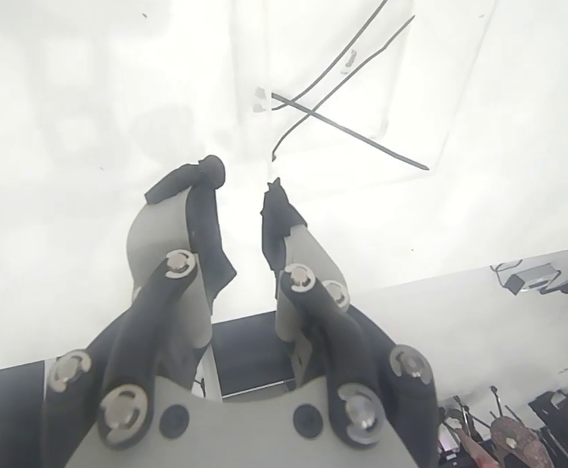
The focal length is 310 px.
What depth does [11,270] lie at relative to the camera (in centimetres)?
16.9

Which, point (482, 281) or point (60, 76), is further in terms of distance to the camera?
point (482, 281)

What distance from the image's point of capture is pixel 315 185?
20.5cm

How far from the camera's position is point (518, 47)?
0.187 metres

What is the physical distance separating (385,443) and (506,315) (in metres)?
2.921

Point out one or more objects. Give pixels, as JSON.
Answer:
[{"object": "clear square sheet", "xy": [467, 63]}]

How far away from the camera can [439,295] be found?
1.965 metres

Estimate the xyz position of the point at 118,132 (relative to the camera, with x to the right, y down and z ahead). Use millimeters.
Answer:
(-82, -50, 139)

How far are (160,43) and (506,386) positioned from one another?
15.395 feet

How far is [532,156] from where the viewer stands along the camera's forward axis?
26.2 centimetres

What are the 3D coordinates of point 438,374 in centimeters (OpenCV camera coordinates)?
(125.9, 114.2, 293.3)

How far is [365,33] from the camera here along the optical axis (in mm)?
150

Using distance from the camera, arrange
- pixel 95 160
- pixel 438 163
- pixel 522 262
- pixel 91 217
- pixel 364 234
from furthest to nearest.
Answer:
pixel 522 262
pixel 364 234
pixel 438 163
pixel 91 217
pixel 95 160

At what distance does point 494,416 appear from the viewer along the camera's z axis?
390.5 cm

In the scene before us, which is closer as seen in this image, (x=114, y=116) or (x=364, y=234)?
(x=114, y=116)

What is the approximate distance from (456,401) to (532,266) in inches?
86.65

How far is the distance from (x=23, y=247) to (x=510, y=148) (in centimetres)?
33.3

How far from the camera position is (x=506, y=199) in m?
0.290
